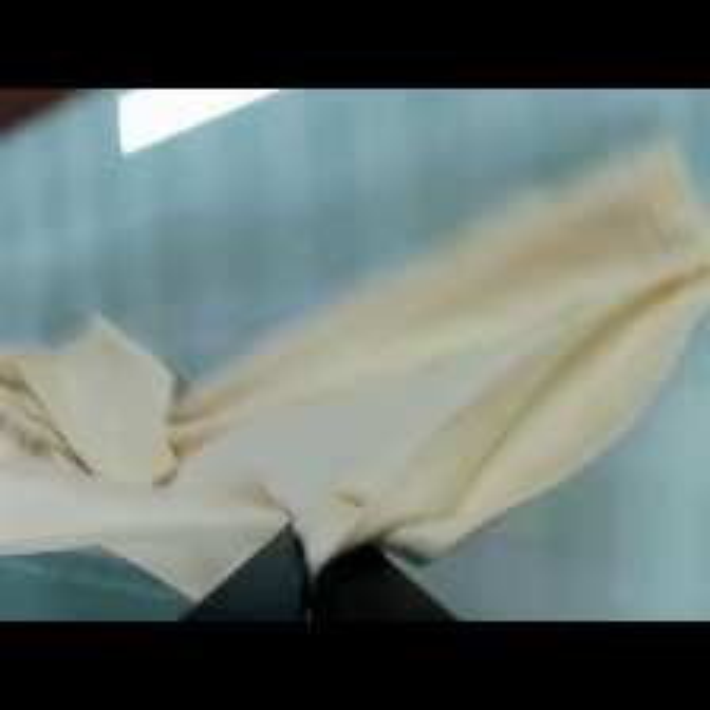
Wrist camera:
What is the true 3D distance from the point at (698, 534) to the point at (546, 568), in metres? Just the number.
0.074
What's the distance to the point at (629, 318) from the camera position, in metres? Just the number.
0.358
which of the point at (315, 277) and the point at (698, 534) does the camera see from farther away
point at (315, 277)
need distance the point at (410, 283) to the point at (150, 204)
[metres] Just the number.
0.247
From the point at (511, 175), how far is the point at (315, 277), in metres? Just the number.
0.139
